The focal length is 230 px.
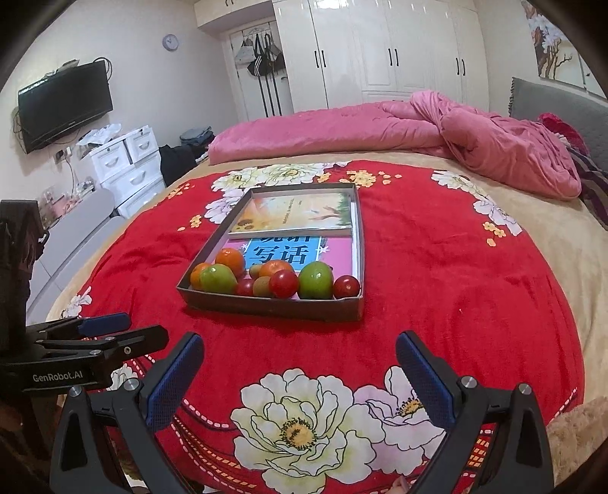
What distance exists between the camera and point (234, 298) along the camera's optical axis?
9.49 inches

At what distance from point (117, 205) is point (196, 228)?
3.782 ft

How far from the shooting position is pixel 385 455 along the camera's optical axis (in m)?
0.129

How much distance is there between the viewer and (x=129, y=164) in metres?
1.089

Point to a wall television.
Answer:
[64, 102]

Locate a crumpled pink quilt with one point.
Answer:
[494, 144]

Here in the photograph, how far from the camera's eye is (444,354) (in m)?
0.180

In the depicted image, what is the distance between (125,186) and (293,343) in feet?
4.970

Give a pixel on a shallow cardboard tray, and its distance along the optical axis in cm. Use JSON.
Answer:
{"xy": [274, 306], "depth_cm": 23.9}

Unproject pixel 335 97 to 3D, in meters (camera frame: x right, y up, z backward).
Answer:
(0.374, 1.886, -2.087)

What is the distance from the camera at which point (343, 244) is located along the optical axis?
0.335m

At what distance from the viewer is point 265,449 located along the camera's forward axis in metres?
0.152

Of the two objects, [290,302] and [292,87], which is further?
[292,87]

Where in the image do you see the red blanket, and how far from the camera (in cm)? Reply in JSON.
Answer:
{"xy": [456, 288], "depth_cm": 23.5}

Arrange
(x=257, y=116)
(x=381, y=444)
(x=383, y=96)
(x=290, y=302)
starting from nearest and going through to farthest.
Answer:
1. (x=381, y=444)
2. (x=290, y=302)
3. (x=383, y=96)
4. (x=257, y=116)

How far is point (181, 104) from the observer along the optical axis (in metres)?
1.794

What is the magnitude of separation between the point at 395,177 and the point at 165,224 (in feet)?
1.745

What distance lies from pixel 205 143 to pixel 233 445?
2.330m

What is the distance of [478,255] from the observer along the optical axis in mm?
262

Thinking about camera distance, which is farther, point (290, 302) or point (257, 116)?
point (257, 116)

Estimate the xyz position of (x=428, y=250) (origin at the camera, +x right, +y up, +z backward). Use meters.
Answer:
(0.180, 0.022, -0.296)
